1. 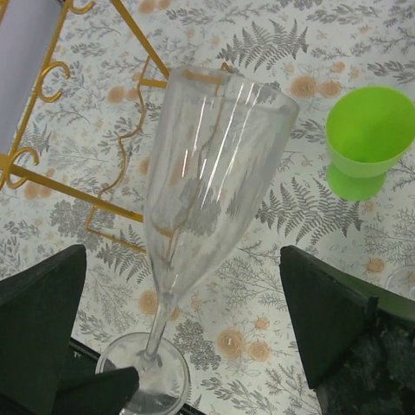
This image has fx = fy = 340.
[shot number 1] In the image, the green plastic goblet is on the right.
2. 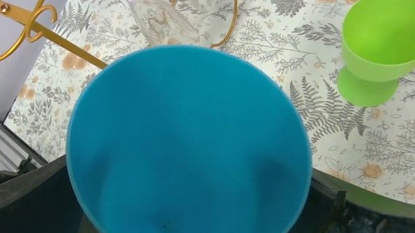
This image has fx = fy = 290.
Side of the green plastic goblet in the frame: right.
